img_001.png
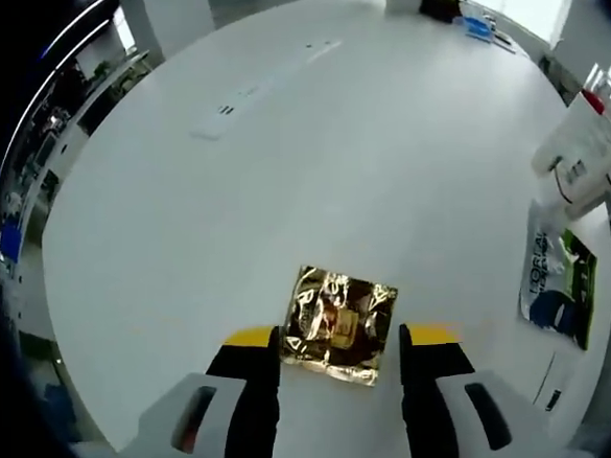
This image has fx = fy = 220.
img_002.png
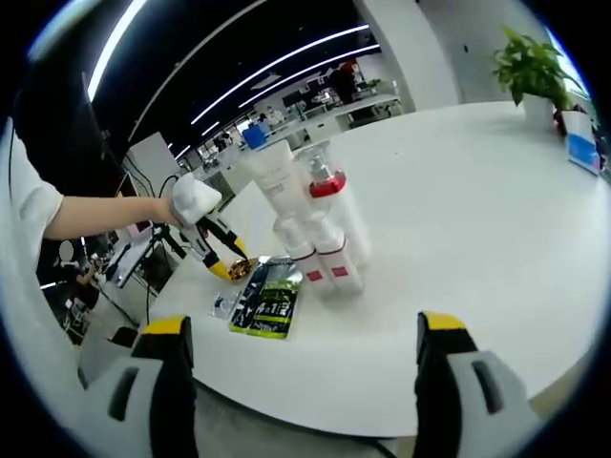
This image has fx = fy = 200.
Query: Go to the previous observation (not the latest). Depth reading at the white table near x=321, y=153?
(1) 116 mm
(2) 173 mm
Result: (2) 173 mm
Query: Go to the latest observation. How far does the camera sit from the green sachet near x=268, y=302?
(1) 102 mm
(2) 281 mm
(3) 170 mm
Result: (2) 281 mm
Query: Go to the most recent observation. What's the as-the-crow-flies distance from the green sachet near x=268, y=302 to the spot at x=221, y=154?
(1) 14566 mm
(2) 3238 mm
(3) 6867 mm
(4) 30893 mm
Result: (2) 3238 mm
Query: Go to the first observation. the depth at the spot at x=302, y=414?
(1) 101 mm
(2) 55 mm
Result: (1) 101 mm
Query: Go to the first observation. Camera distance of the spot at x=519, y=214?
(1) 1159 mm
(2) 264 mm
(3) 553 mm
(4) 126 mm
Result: (4) 126 mm
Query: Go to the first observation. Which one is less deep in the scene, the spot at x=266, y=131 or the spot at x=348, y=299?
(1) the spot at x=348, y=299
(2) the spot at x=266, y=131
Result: (1) the spot at x=348, y=299
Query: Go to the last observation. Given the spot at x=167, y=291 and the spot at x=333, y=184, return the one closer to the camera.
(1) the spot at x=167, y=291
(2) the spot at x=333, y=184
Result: (2) the spot at x=333, y=184
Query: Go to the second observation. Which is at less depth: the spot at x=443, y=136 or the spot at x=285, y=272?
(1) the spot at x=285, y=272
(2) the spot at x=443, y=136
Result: (1) the spot at x=285, y=272
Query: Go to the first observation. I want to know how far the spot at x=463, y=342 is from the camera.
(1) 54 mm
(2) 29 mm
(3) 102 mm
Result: (3) 102 mm
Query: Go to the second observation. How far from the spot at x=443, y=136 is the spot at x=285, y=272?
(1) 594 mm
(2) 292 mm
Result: (1) 594 mm
